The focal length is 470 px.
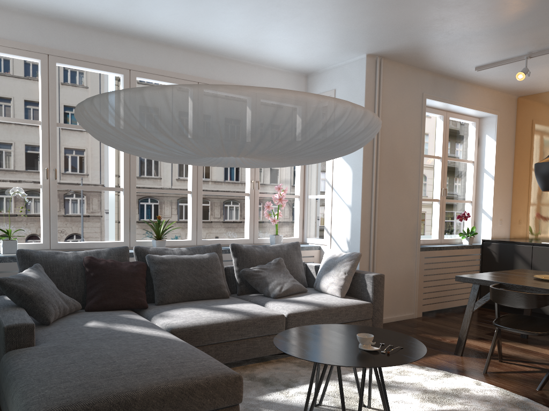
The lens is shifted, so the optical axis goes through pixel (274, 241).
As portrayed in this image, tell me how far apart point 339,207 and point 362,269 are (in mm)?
716

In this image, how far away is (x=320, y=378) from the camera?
257cm

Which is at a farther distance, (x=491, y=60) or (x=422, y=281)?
(x=422, y=281)

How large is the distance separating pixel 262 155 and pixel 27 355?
160cm

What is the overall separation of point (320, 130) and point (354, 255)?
8.50ft

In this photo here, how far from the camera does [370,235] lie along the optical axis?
4.96 m

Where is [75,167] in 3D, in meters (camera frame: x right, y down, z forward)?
(-22.69, -8.43, 54.01)

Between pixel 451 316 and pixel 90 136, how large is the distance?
181 ft

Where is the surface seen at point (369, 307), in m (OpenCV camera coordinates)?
(0.84, 0.59, 4.19)

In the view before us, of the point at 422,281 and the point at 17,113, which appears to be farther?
the point at 17,113

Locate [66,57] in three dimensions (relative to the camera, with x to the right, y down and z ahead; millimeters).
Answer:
(-1783, -1574, 4058)

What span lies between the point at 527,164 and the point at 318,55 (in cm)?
337

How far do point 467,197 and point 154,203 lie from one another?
119 ft

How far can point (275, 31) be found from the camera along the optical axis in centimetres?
421

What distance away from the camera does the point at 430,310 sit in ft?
18.4

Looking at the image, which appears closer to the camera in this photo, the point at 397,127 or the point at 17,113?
the point at 397,127

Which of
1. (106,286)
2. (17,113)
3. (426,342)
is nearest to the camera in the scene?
(106,286)

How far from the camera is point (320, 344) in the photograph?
103 inches

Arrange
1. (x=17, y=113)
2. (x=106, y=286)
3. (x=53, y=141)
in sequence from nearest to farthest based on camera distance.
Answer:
(x=106, y=286) → (x=53, y=141) → (x=17, y=113)

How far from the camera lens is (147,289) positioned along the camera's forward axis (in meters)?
3.86

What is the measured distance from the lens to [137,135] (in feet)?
6.35

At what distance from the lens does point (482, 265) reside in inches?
239

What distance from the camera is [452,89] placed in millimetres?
5567
